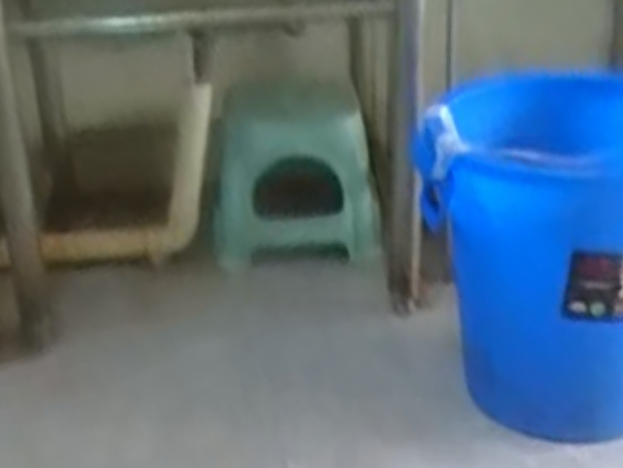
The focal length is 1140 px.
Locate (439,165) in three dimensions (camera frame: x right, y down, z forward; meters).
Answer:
(0.158, -0.084, 1.395)

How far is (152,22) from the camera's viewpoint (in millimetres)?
1655

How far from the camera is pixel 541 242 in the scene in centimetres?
136.1

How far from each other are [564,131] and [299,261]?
25.76 inches

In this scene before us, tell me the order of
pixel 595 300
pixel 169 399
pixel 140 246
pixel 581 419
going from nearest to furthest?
pixel 595 300, pixel 581 419, pixel 169 399, pixel 140 246

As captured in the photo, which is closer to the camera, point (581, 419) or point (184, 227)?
point (581, 419)

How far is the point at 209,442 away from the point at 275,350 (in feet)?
0.865

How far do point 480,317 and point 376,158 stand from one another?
0.464m

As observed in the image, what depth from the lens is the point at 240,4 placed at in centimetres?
166.6

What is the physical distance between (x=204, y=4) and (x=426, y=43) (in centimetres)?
32.4

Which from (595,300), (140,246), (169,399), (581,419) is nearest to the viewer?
(595,300)

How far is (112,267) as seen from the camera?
82.54 inches

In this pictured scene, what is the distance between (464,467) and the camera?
4.939 feet

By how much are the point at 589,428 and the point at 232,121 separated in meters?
0.736

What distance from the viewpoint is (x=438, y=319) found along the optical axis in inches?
71.34

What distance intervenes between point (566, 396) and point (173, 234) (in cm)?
97.2

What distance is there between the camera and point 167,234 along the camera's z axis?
7.263 ft

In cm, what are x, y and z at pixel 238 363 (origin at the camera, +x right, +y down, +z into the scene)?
(-11.2, 19.9, 175.5)

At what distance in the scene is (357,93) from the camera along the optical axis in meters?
1.762

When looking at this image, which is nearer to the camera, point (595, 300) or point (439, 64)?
point (595, 300)

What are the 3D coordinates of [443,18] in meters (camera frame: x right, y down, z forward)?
(0.187, -0.305, 1.612)

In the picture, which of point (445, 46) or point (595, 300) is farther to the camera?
point (445, 46)

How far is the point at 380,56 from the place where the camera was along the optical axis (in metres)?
1.664
